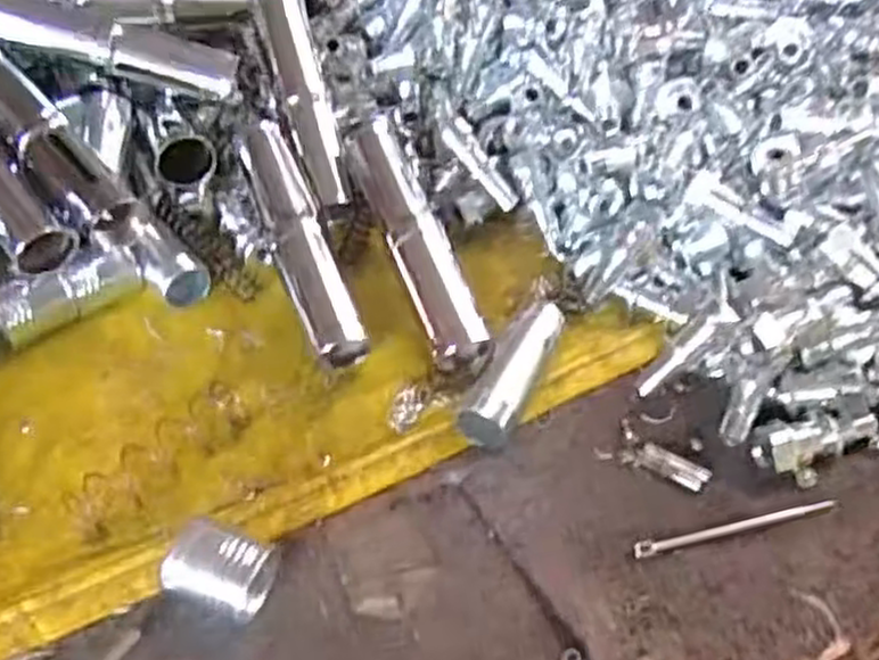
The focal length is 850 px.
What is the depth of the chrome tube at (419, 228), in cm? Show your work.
Endpoints: (364, 124), (473, 370)
Physical size ~ 12.7 cm
Size in the image = sqrt((473 - 364)**2 + (370 - 124)**2) = 269 px
Distance = focal length * physical size / size in the image = 850 * 12.7 / 269 = 40.1 cm
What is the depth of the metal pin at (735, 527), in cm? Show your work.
Endpoints: (633, 551), (835, 506)
Physical size ~ 8.1 cm
Size in the image = sqrt((835 - 633)**2 + (551 - 506)**2) = 207 px
Distance = focal length * physical size / size in the image = 850 * 8.1 / 207 = 33.3 cm
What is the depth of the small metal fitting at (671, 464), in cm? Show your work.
Endpoints: (625, 447), (708, 482)
Physical size ~ 3.7 cm
Size in the image = sqrt((708 - 625)**2 + (482 - 447)**2) = 90 px
Distance = focal length * physical size / size in the image = 850 * 3.7 / 90 = 34.9 cm
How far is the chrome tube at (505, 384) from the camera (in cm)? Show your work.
Endpoints: (545, 301), (475, 444)
Physical size ~ 6.9 cm
Size in the image = sqrt((545 - 475)**2 + (444 - 301)**2) = 159 px
Distance = focal length * physical size / size in the image = 850 * 6.9 / 159 = 36.9 cm
